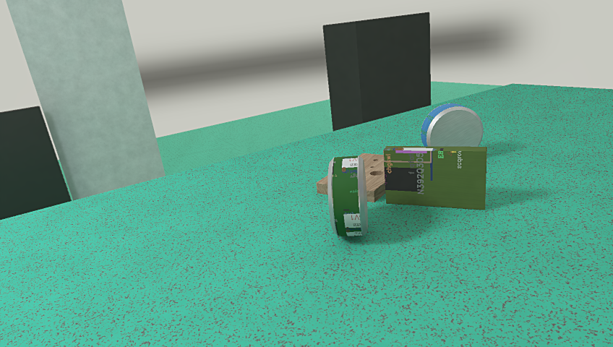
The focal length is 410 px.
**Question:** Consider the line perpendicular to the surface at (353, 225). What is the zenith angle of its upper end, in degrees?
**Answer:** 68°

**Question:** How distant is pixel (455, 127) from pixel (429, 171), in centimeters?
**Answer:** 15.8 centimetres

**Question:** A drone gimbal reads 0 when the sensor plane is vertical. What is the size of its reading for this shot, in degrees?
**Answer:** 20°

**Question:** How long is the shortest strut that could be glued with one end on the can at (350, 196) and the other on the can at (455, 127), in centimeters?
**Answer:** 17.9 centimetres

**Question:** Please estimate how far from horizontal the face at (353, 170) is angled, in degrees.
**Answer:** 30°

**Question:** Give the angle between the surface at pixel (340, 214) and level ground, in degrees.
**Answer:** 89°

